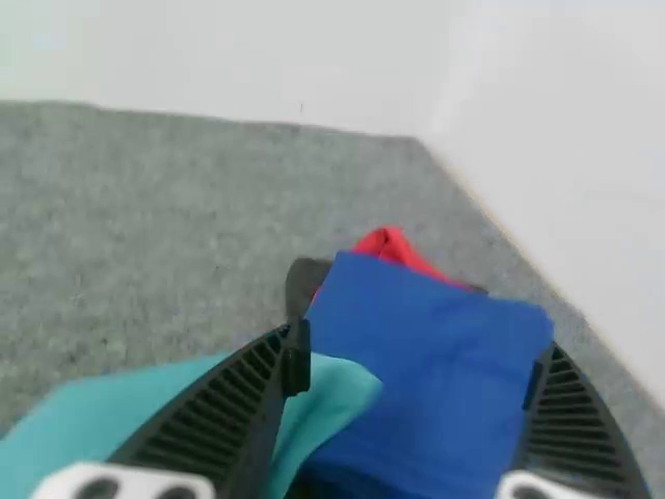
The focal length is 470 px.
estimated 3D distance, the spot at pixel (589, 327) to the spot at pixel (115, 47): 48.7 cm
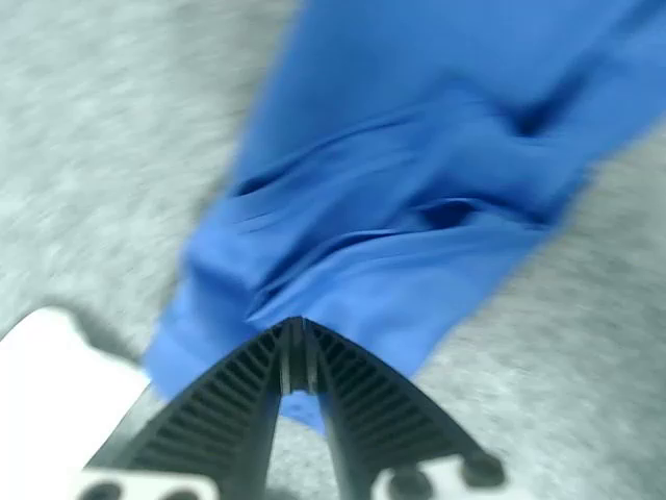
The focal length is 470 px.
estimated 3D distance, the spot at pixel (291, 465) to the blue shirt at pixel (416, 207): 14.2 cm
